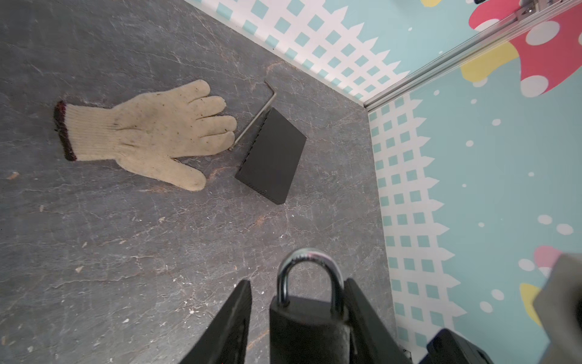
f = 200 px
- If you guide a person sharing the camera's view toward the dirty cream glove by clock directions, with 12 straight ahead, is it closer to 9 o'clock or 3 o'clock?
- 9 o'clock
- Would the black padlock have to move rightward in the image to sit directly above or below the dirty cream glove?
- No
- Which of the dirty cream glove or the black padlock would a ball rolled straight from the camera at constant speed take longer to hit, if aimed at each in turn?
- The dirty cream glove
